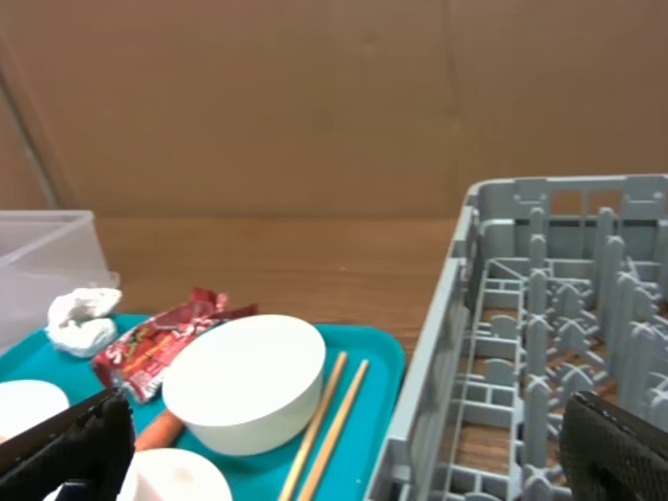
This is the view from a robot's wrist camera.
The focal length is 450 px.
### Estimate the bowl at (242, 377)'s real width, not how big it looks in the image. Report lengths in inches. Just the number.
4.5

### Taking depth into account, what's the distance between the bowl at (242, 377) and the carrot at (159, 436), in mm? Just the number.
70

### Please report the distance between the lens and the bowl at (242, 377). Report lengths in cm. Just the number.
33.6

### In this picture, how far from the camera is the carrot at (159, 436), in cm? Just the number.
32.2

